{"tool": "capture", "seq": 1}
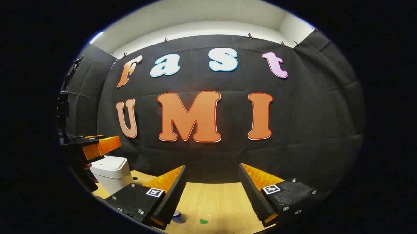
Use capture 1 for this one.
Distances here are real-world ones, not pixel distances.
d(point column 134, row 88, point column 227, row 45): 76 cm.
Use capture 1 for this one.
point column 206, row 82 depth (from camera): 55 cm.
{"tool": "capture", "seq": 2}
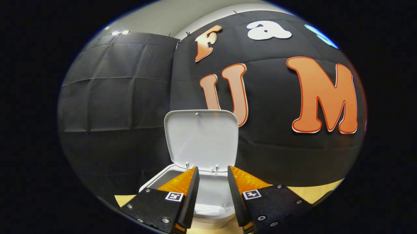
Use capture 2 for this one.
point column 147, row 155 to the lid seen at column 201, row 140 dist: 64 cm.
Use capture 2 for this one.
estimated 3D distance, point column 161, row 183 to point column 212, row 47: 76 cm.
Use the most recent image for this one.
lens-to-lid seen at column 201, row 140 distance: 27 cm.
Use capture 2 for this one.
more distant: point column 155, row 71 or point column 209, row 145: Point column 155, row 71.
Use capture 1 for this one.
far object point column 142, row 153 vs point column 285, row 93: Point column 142, row 153.
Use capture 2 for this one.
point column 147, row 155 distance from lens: 65 cm.
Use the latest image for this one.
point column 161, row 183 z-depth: 20 cm.
